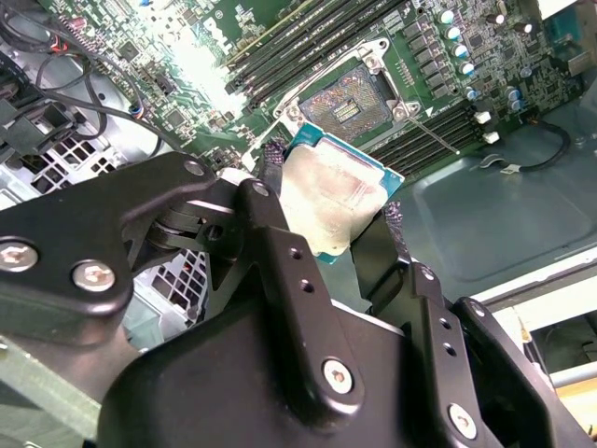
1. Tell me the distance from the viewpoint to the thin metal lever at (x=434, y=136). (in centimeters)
30.7 cm
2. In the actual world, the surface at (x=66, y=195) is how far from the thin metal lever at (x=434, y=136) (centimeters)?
29.1 cm
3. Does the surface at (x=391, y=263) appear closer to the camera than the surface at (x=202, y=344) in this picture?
no
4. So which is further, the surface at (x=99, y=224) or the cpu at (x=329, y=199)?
the cpu at (x=329, y=199)
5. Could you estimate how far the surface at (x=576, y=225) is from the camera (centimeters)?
20.9 cm
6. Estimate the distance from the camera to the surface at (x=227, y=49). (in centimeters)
27.6 cm
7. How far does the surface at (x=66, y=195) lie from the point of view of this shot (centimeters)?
7.4 cm
